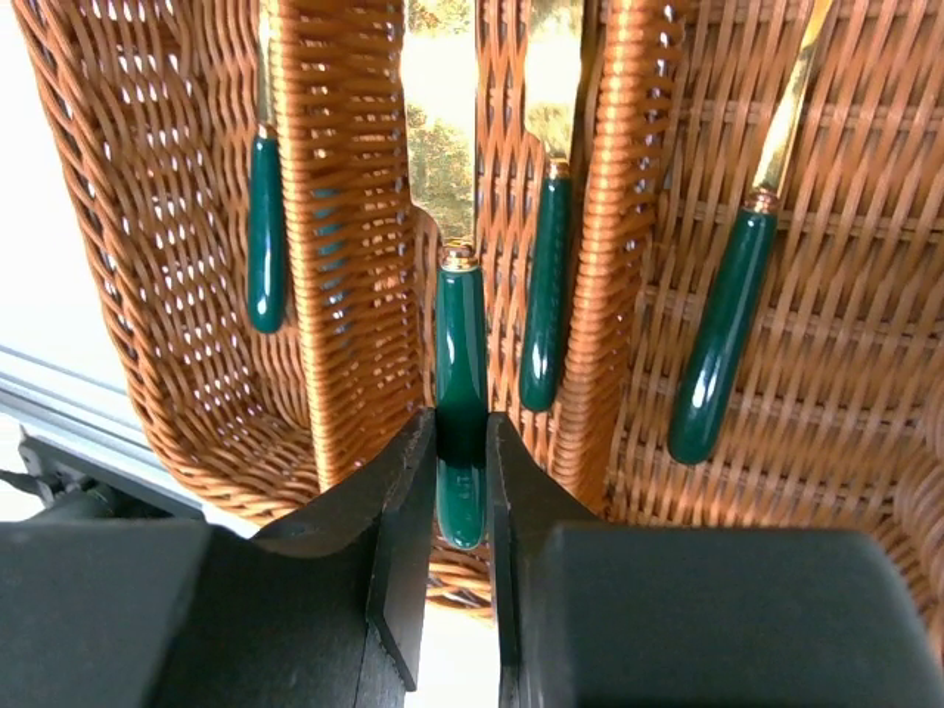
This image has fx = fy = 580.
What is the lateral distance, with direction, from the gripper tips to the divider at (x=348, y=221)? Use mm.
37 mm to the left, roughly.
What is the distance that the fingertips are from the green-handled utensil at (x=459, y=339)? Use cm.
Distance is 2.7 cm.
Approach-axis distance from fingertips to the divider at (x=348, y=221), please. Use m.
Roughly 0.066 m.
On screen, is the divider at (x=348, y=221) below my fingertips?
No.
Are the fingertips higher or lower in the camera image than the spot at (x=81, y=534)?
The fingertips are higher in the camera image.
